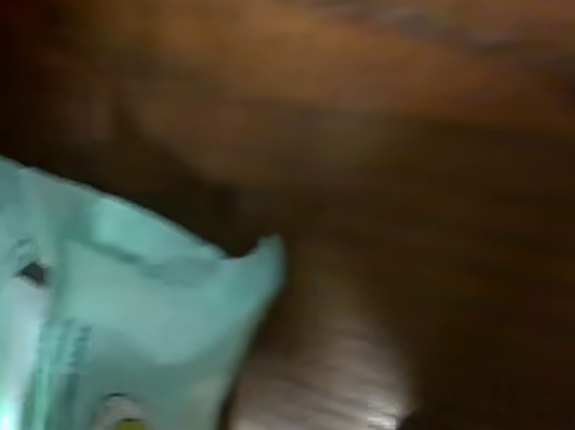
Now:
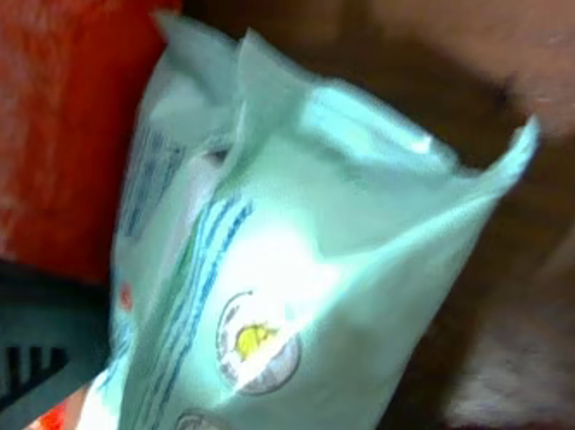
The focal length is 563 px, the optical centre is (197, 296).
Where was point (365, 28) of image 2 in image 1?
[114, 143]
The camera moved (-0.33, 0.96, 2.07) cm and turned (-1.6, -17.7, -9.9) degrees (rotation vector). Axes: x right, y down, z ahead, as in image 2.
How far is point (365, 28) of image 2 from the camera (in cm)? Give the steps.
Same point in image 1: (114, 143)
Lens distortion: small
With the camera's turn undone = (114, 143) rotated by (1.6, 17.7, 9.9) degrees = (318, 127)
Parallax in y = 127 - 28 = 99 px
Pixels from centre = 127 - 296 = -169 px
Depth = (focal length * move down - pixels from centre * move ahead) / parallax = (563 * 0.96 - (-169) * 2.07) / 99 = (540.48 - (-349.83)) / 99 = 890.31 / 99 = 9.0 cm
